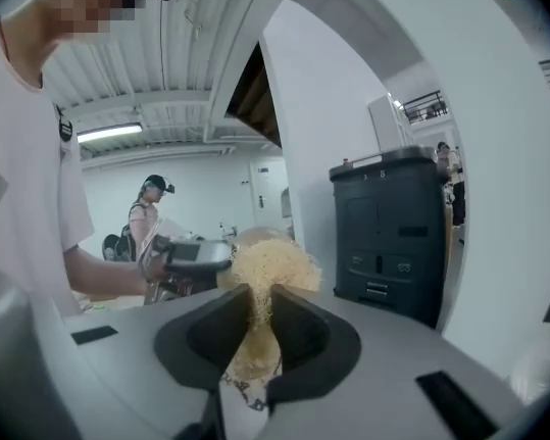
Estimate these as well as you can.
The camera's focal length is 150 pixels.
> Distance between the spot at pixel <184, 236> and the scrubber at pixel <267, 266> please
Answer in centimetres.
Approximately 16 cm.
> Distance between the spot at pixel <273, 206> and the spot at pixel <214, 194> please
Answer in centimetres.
Approximately 145 cm.
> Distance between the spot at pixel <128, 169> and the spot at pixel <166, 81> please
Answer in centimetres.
Approximately 219 cm.
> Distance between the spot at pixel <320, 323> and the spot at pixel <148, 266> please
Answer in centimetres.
Approximately 22 cm.
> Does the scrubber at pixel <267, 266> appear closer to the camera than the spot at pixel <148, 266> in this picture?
Yes.
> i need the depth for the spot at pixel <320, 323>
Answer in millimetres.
Approximately 65 mm.
